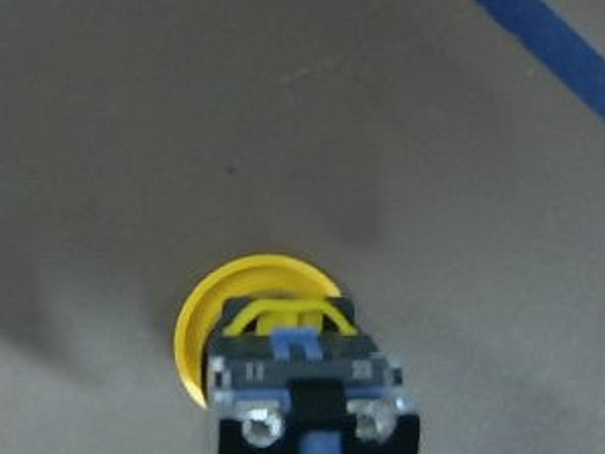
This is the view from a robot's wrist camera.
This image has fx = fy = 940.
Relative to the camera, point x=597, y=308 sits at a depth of 0.222 metres.
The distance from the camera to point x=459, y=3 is 0.200 metres.
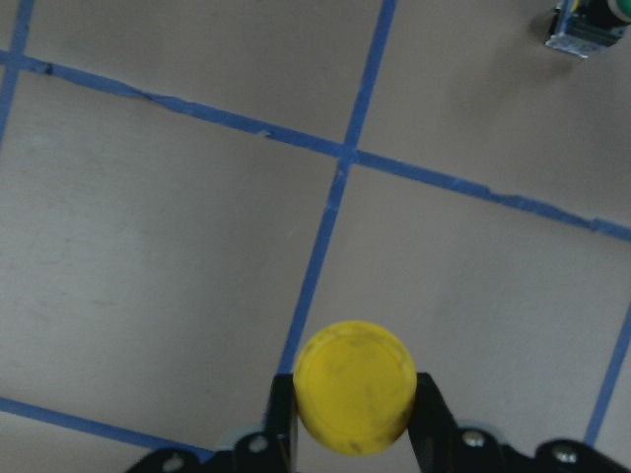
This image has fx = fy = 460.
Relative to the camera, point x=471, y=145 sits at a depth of 0.326 metres.
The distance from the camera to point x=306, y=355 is 0.148 metres.
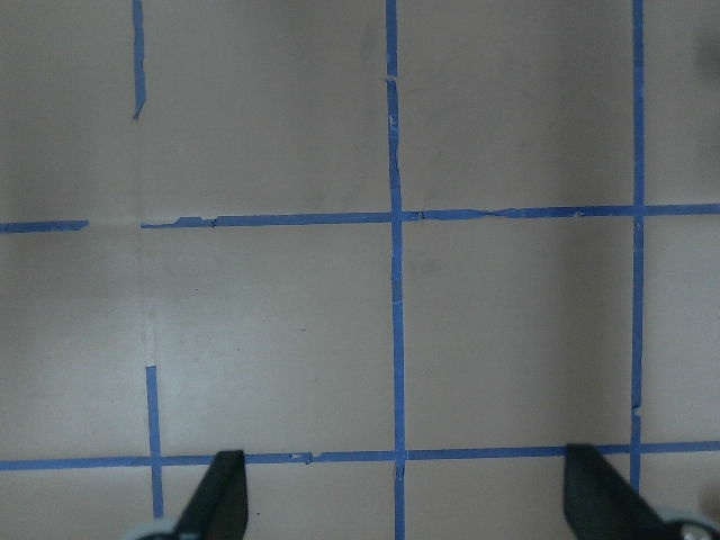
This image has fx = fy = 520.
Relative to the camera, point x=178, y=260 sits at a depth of 0.516 metres.
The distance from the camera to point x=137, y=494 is 0.531 metres.
